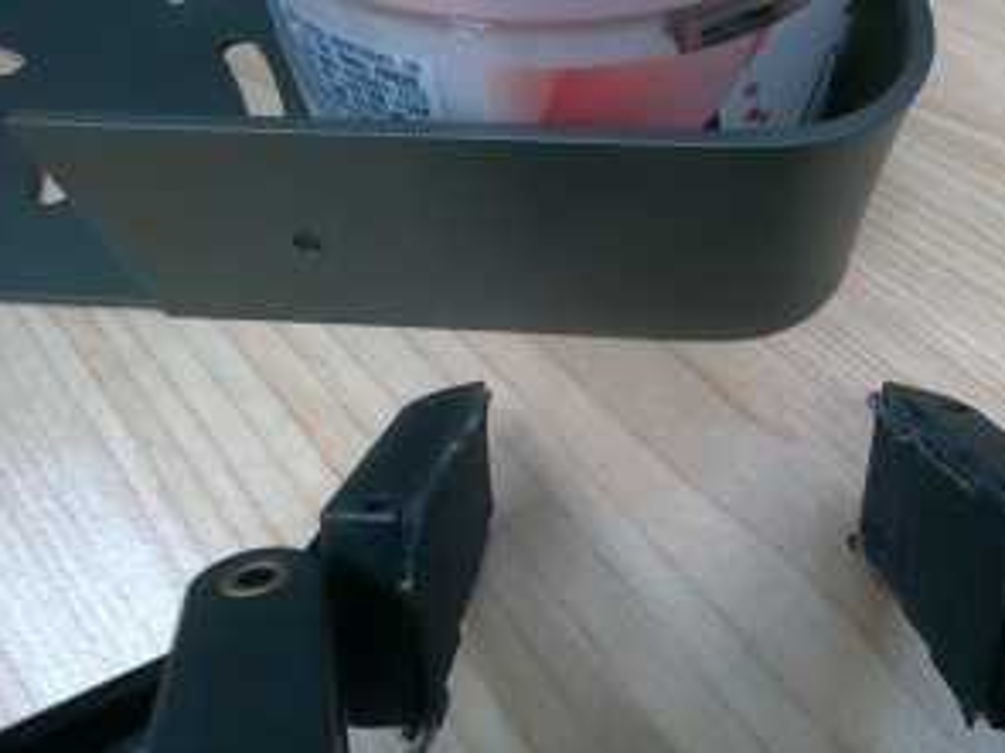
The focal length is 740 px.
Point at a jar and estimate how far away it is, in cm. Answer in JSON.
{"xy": [614, 63], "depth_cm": 8.7}
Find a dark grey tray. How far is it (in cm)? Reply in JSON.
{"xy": [652, 233], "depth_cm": 10.3}
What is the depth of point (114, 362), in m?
0.12
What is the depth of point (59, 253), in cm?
13.3
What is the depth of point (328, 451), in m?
0.12
